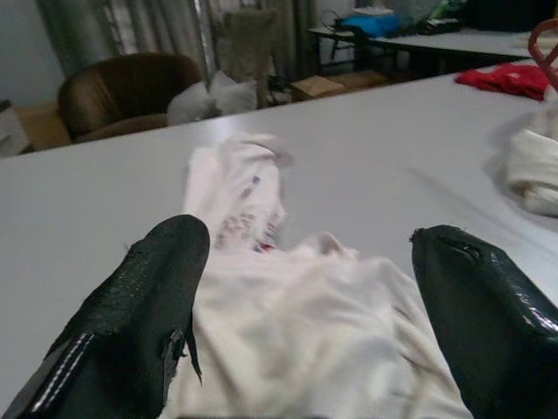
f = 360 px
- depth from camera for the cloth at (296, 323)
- 19.0 centimeters.
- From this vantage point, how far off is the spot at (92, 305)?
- 6.2 centimeters.
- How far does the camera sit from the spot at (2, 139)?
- 153.2 centimeters.
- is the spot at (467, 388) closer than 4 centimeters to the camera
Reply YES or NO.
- NO.
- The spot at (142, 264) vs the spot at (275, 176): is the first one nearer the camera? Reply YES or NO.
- YES.
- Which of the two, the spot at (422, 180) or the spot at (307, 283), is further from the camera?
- The spot at (422, 180).
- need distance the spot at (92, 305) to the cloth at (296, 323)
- 14.2 centimeters.
